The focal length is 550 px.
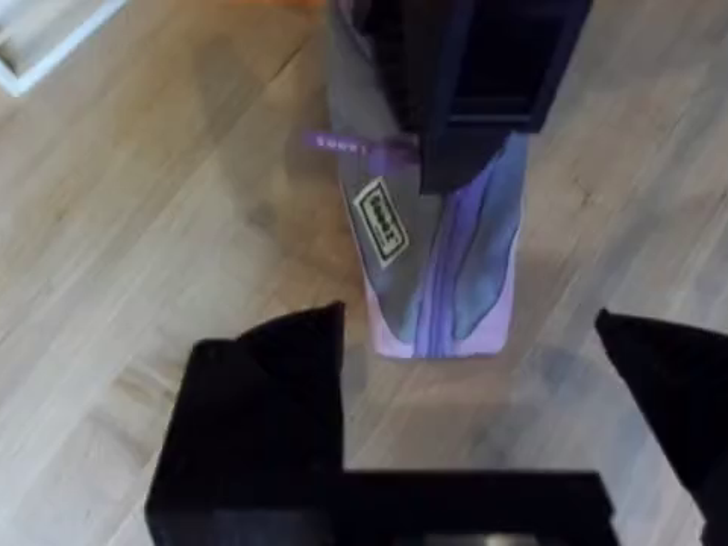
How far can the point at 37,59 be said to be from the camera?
0.38 metres

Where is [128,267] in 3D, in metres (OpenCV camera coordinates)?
(-0.144, -0.003, 0.333)

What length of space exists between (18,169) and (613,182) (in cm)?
37.7

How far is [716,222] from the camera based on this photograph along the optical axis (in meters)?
0.32

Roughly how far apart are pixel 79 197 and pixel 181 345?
0.12 m

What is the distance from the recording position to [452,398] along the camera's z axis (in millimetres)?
299

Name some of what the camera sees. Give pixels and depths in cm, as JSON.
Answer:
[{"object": "bag", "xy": [449, 260], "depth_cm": 25.0}]

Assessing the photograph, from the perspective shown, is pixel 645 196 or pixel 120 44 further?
pixel 120 44

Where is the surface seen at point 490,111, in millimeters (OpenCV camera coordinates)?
(33, -42, 145)

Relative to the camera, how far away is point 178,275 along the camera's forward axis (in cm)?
32.9

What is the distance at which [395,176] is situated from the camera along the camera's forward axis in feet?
0.81

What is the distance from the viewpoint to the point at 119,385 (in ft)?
1.02

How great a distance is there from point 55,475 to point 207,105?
24.2 centimetres

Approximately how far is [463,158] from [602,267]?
0.603ft

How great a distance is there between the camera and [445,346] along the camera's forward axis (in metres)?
0.27

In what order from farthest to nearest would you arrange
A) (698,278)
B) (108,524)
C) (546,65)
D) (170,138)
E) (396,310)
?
(170,138)
(698,278)
(108,524)
(396,310)
(546,65)

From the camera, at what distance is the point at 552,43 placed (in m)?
0.13

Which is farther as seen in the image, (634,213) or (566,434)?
(634,213)
